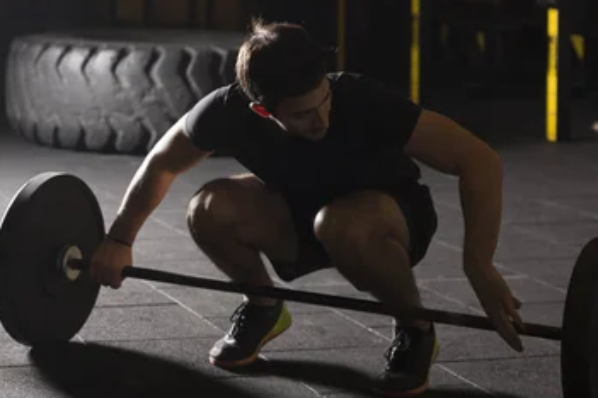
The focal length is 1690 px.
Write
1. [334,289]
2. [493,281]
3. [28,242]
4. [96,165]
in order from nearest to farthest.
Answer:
[493,281], [28,242], [334,289], [96,165]

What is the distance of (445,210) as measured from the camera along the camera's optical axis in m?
5.31

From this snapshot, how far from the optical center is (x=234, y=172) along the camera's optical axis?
6.14 m

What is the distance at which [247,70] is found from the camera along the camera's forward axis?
2.88 m

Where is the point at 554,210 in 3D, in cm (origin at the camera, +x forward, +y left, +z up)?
(529, -80, -3)

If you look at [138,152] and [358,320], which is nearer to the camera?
[358,320]

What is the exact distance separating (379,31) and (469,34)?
1.94ft

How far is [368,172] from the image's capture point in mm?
3139

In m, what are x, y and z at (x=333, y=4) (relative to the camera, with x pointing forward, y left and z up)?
(8.83, -0.18, 1.02)

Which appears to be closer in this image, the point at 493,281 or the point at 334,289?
the point at 493,281

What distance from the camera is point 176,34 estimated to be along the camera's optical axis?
23.7 feet

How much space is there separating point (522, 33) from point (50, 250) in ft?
19.3

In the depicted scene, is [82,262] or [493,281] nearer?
[493,281]

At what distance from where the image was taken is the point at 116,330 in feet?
12.0

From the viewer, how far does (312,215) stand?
126 inches

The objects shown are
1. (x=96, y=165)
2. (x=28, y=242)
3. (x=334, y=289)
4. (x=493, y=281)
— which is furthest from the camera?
(x=96, y=165)

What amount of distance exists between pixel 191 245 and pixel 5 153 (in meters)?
2.06

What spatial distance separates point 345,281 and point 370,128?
1.25 metres

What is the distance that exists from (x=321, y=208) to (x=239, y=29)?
5551mm

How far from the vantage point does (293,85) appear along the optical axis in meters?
2.86

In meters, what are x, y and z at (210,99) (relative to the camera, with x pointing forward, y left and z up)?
(3.14, 0.16, 0.19)

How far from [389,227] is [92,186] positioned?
9.18ft

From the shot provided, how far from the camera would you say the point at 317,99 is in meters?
2.91
